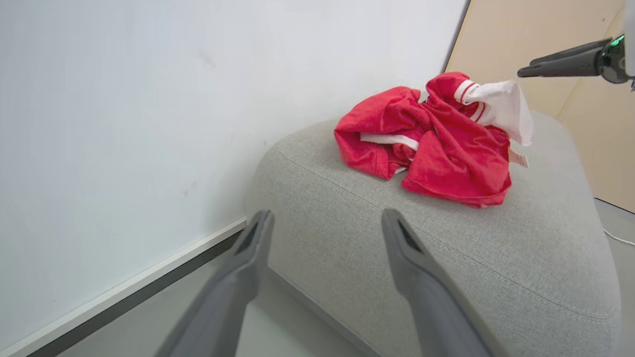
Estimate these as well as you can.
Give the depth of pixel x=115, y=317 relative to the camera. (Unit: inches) 18.6 inches, roughly.
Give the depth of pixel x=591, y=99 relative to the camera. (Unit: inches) 43.1 inches, roughly.
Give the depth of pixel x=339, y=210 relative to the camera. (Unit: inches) 14.9 inches, roughly.
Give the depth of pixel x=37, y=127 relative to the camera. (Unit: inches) 11.8 inches, roughly.
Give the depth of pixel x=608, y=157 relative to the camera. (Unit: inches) 44.2 inches, roughly.
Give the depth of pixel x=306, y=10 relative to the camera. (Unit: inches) 21.9 inches, roughly.
